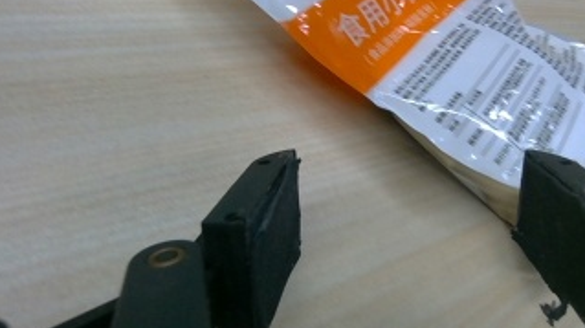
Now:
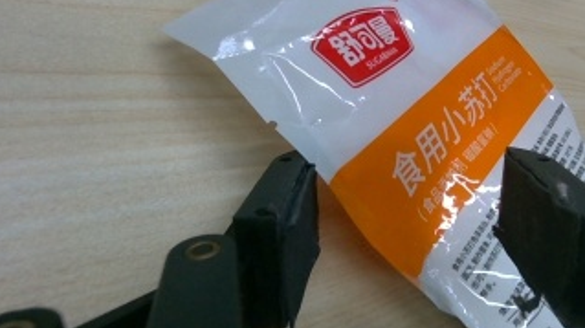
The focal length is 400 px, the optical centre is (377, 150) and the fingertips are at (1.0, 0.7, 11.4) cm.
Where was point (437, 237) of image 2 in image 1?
[383, 74]
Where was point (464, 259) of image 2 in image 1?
[405, 87]
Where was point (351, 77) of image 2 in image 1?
out of view
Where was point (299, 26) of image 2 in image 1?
out of view
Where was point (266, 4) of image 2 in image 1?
out of view
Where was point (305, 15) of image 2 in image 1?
out of view
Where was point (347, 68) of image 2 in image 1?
out of view
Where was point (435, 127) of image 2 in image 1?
[375, 0]
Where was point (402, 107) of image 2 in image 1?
out of view
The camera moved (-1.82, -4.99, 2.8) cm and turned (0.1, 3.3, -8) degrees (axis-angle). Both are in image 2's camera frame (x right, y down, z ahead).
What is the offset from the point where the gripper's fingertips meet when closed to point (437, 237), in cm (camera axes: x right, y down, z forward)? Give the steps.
In image 1: (383, 74)
Lens distortion: small
Without the rotation = (383, 74) rotated by (-0.1, -3.3, 8) degrees = (371, 75)
Shift in y = 75 - 237 = -162 px
Pixels from centre = 75 - 150 = -75 px
Depth = (focal length * move down - pixels from centre * move ahead) / shift = (400 * (-4.99) - (-75) * 2.8) / (-162) = (-1996 - (-210)) / (-162) = -1786 / (-162) = 11.0 cm
Right of the camera = (x - centre x) * depth / focal length = (437 - 377) * 11.0 / 400 = 1.6 cm
Down from the camera = (y - centre y) * depth / focal length = (237 - 150) * 11.0 / 400 = 2.4 cm
Offset = (right, down, depth) - fingertips = (1.6, 2.4, 11.0) - (1.0, 0.7, 11.4) = (0.6, 1.7, -0.4) cm
Would the fingertips close on that exact spot? maybe
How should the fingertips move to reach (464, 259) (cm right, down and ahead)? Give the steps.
In image 1: (405, 87)
Lens distortion: small
Without the rotation = (405, 87) rotated by (-0.1, -3.3, 8) degrees = (390, 91)
Shift in y = 91 - 259 = -168 px
Pixels from centre = 91 - 150 = -59 px
Depth = (focal length * move down - pixels from centre * move ahead) / shift = (400 * (-4.99) - (-59) * 2.8) / (-168) = (-1996 - (-165.2)) / (-168) = -1830.8 / (-168) = 10.9 cm
Right of the camera = (x - centre x) * depth / focal length = (464 - 377) * 10.9 / 400 = 2.4 cm
Down from the camera = (y - centre y) * depth / focal length = (259 - 150) * 10.9 / 400 = 3.0 cm
Offset = (right, down, depth) - fingertips = (2.4, 3.0, 10.9) - (1.0, 0.7, 11.4) = (1.4, 2.3, -0.5) cm
Would the fingertips close on that exact spot? no
